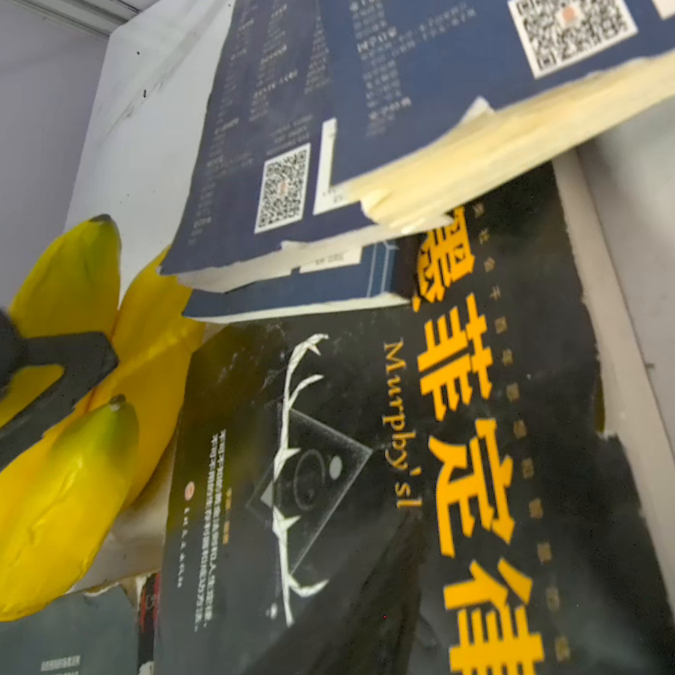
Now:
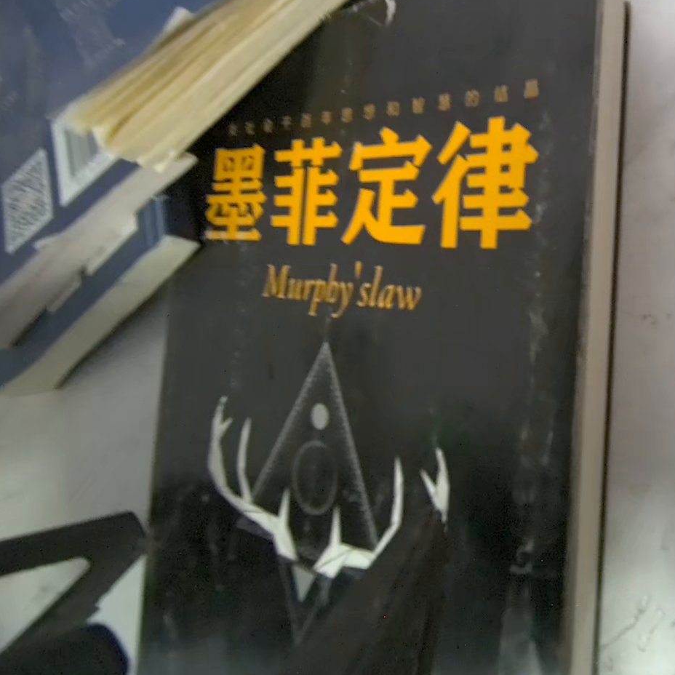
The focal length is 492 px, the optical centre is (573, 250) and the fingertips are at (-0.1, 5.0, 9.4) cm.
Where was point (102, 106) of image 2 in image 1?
[374, 180]
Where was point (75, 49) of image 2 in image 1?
[363, 93]
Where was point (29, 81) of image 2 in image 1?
[311, 65]
